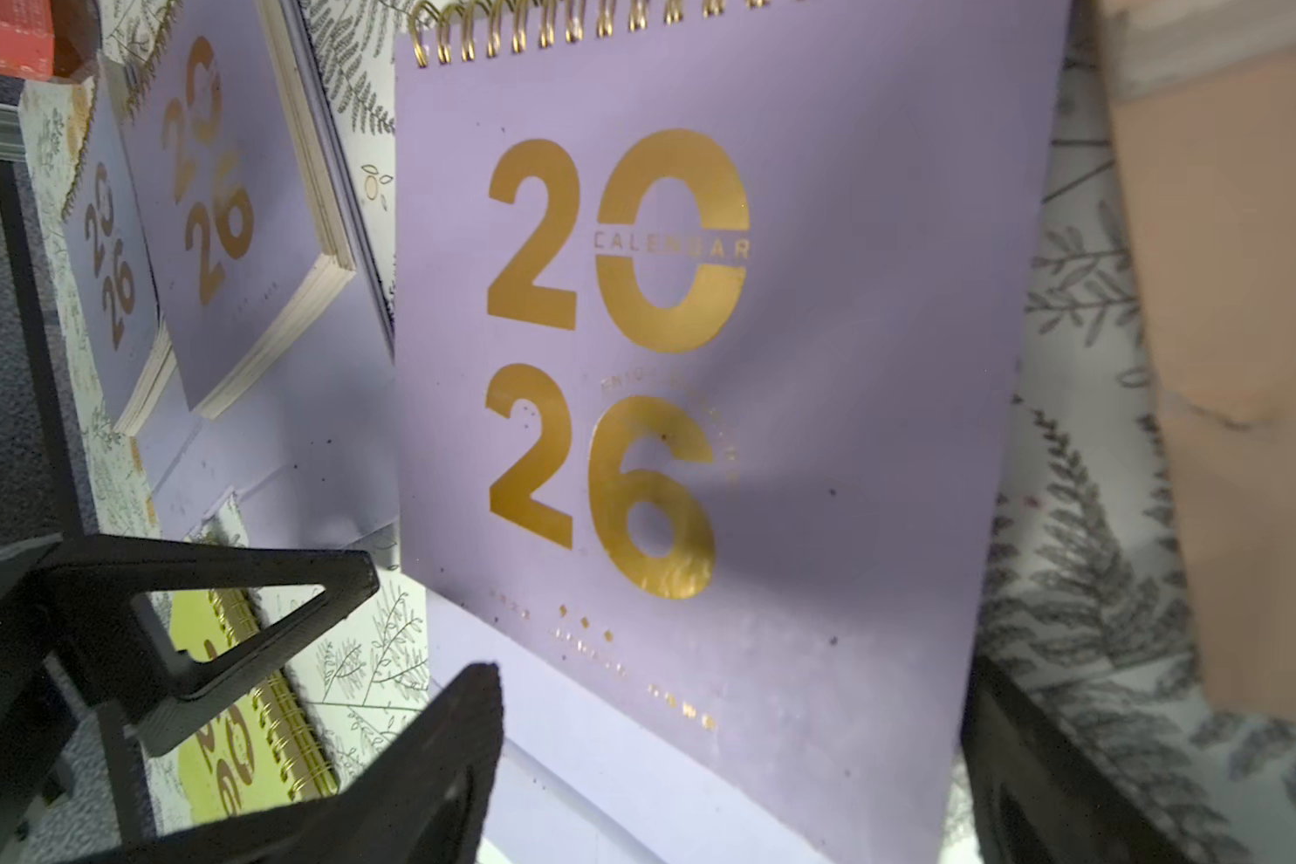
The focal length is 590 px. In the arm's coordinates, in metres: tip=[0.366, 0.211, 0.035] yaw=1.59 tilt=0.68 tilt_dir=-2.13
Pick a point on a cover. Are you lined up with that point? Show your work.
Cover: pixel (735, 338)
Where the gripper would land, going straight down: (780, 638)
Gap right in the image ≈ -0.010 m
Gap up in the image ≈ 0.052 m
Image right, in the arm's axes = (cos(yaw), sin(yaw)) = (cos(1.59), sin(1.59)) = (-0.019, 1.000)
Image up, in the arm's axes = (-sin(yaw), cos(yaw)) = (-1.000, -0.019)
Move = gap right * image right + gap up * image up = -0.010 * (-0.019, 1.000) + 0.052 * (-1.000, -0.019) = (-0.052, -0.011) m
New position = tip + move = (0.366, 0.211) + (-0.052, -0.011) = (0.314, 0.200) m
Length of the move = sqrt((-0.052)^2 + (-0.011)^2) = 0.053 m
Lined up (within 0.02 m)? 0.053 >= 0.02, so no
